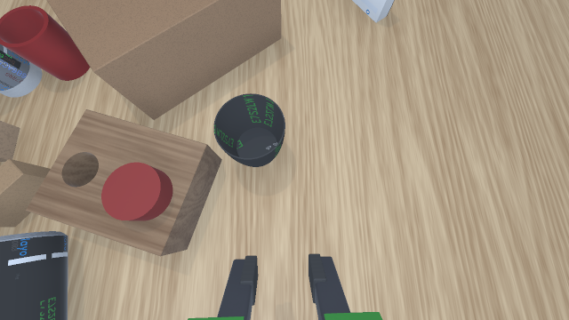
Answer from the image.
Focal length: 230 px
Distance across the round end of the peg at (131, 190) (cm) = 4.6
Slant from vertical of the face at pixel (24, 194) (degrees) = 0
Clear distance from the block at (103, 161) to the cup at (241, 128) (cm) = 1.1
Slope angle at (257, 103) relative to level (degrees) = 86
